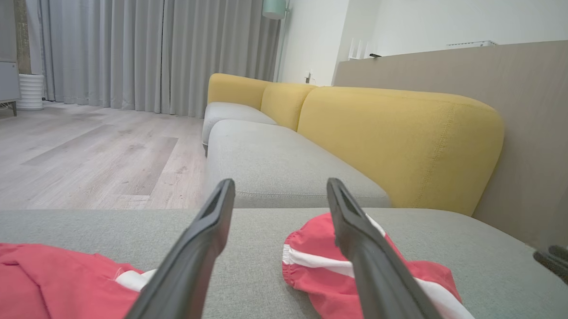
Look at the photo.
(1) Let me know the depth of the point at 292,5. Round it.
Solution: about 2.99 meters
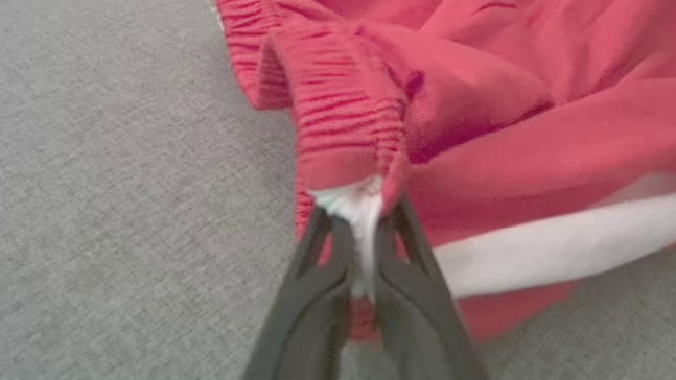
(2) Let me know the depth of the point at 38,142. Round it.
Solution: about 0.18 meters
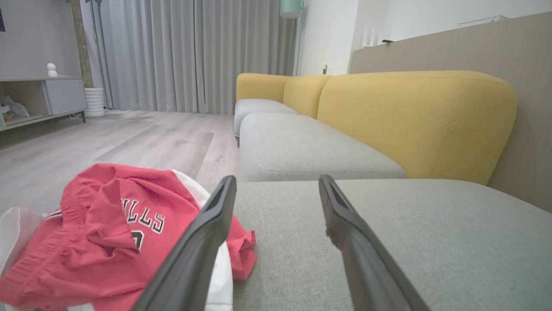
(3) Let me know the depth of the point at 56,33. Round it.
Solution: about 2.17 meters
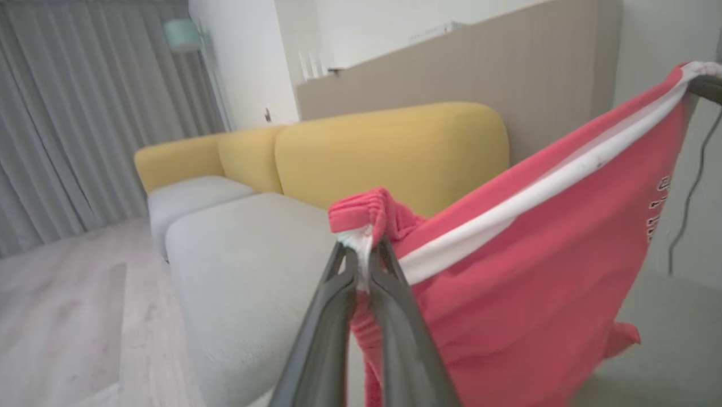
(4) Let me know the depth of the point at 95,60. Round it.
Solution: about 2.44 meters
